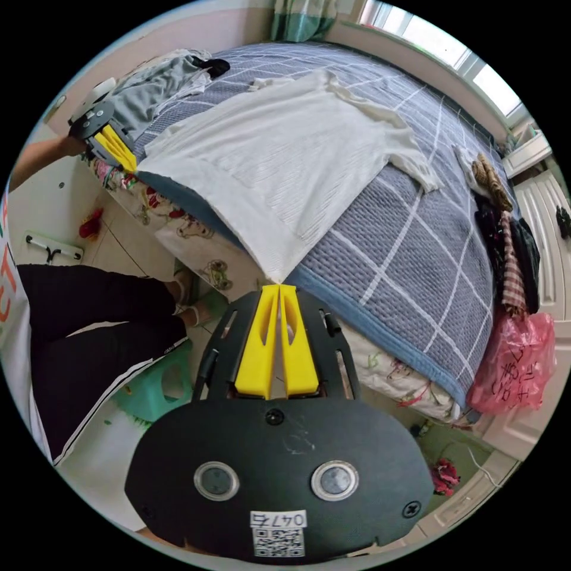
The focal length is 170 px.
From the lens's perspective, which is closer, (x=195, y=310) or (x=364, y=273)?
(x=364, y=273)

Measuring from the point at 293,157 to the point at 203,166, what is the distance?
16.9 centimetres

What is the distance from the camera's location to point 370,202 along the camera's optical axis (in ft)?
0.88

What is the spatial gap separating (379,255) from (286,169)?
0.744ft

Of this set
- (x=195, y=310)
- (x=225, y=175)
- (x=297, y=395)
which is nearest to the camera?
(x=297, y=395)

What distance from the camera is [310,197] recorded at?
9.98 inches

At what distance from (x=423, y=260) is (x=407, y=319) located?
128 millimetres

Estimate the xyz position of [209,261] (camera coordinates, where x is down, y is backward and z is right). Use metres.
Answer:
(-0.047, -0.266, -0.134)

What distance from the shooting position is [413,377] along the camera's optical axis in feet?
0.88

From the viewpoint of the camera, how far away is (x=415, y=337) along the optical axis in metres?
0.26

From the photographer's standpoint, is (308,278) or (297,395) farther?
(308,278)

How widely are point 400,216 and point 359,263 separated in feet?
0.50

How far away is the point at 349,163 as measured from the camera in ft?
0.86

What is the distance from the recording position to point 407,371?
266 mm

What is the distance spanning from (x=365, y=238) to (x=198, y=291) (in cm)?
72.5

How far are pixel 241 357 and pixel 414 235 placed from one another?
374 mm

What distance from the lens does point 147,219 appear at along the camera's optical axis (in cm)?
25.9

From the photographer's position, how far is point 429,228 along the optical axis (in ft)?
0.90

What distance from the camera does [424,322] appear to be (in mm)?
262

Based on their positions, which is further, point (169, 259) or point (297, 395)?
point (169, 259)

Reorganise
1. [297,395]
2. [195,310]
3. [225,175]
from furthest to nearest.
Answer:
[195,310]
[225,175]
[297,395]

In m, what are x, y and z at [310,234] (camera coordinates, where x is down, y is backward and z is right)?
(-0.085, -0.249, 0.036)

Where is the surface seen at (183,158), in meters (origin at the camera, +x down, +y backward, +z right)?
(-0.256, -0.229, -0.206)
